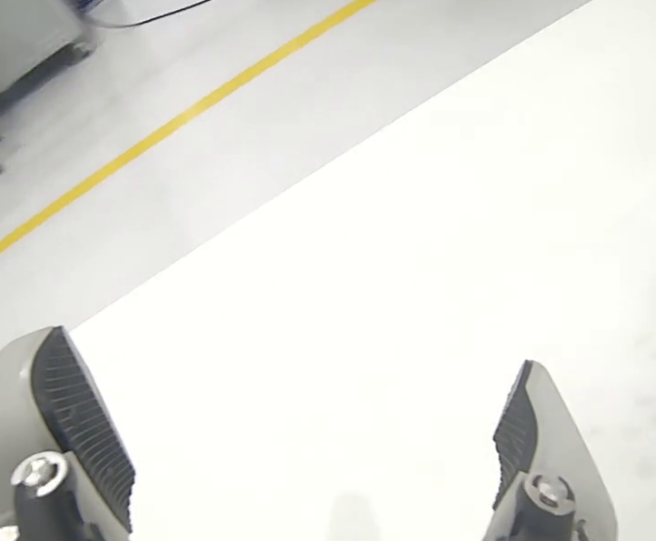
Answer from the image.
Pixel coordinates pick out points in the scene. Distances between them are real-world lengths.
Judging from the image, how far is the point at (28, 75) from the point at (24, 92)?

~0.206 m

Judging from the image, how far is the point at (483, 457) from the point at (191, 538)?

~0.213 m

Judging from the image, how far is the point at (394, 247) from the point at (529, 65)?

~0.232 m

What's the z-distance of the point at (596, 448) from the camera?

~0.248 m

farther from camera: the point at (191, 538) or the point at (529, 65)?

the point at (529, 65)

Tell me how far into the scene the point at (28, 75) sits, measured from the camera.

~2.845 m

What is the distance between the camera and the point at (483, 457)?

~0.263 m

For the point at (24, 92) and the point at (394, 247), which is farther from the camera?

the point at (24, 92)

